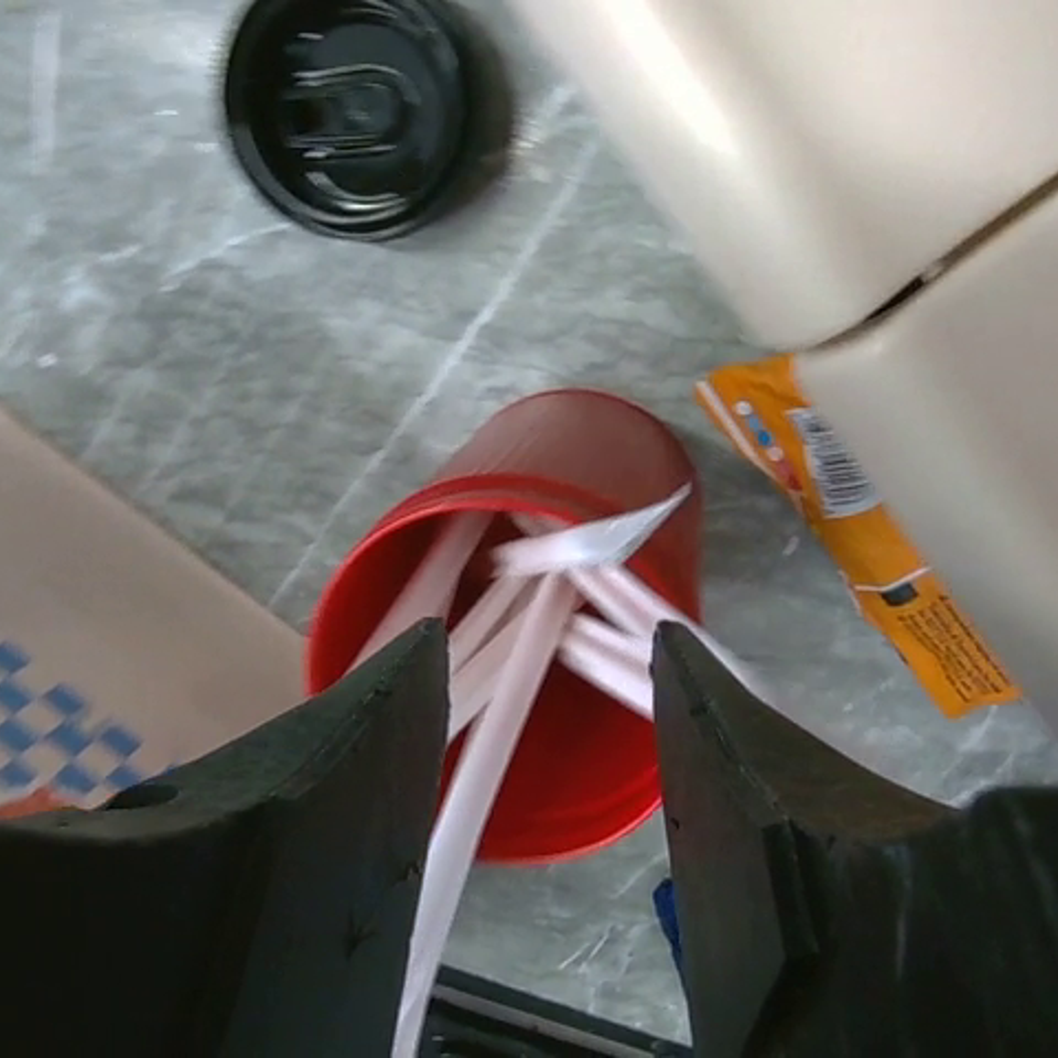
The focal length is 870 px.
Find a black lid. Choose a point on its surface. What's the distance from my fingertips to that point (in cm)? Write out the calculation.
Where the fingertips would meet: at (549, 632), depth: about 14.9 cm
Black lid: at (351, 104), depth: about 30.4 cm
Forward = object depth - fingertip depth = 30.4 - 14.9 = 15.5 cm
Right of the fingertips: about -7.6 cm
Down from the fingertips: about -16.7 cm
Total distance = sqrt(forward^2 + right^2 + down^2) = sqrt(15.5^2 + (-7.6)^2 + (-16.7)^2) = 24.0 cm
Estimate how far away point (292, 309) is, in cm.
35.3
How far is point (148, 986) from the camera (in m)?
0.054
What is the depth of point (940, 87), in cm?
9.9
